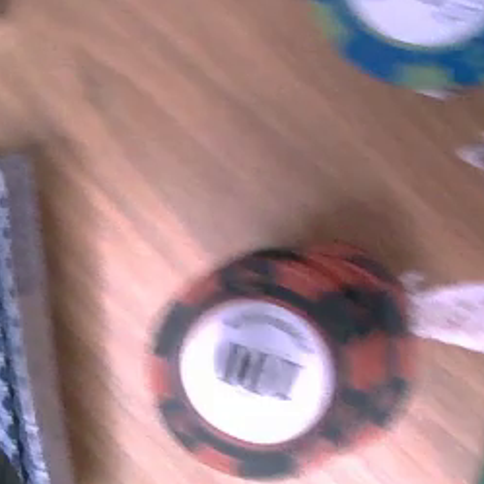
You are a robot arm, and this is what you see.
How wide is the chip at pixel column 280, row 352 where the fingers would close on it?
1.9 inches
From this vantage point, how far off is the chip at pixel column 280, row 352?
5.2 inches
